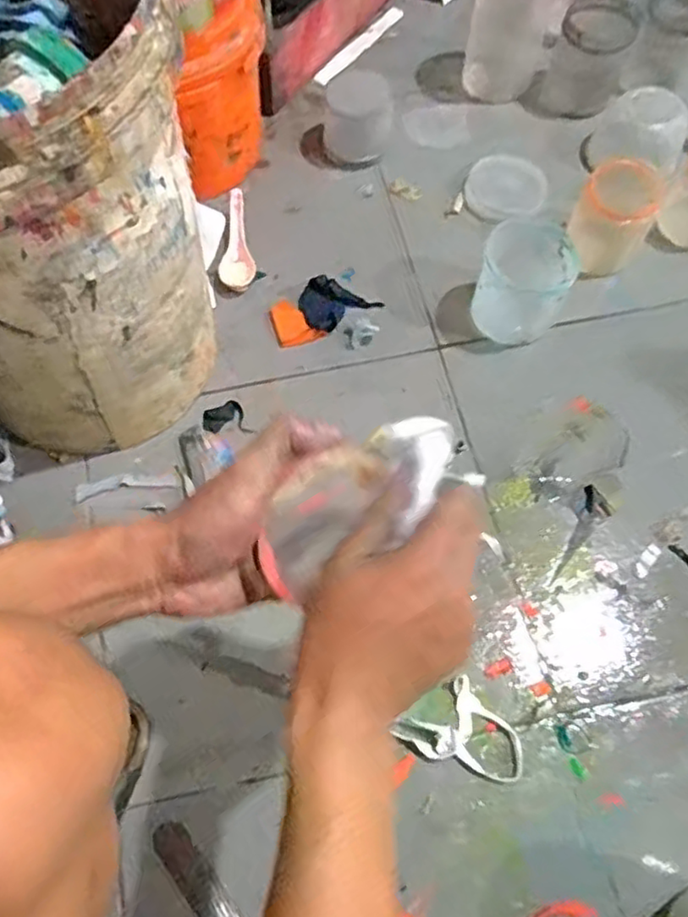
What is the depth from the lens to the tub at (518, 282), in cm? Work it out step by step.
Opposite edges: (523, 217), (523, 345)
True span parallel to the image plane ≈ 13.8 cm
Span in the image = 345 - 217 = 128 px
Focal length ≈ 660 px
Depth = focal length * true span / span in the image = 660 * 13.8 / 128 = 71.2 cm
